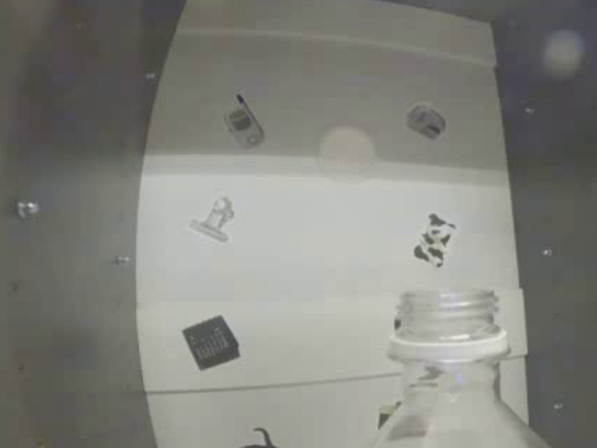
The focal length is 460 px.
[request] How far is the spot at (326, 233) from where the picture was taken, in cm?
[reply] It's 12.2 centimetres away.
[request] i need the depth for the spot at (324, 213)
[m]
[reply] Maybe 0.123 metres.
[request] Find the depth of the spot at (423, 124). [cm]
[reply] 13.5 centimetres, roughly.
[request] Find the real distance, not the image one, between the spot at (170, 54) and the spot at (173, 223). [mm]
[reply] The distance is about 59 millimetres.
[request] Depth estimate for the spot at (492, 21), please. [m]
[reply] Approximately 0.145 metres.
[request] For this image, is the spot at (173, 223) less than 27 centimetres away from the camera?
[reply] yes
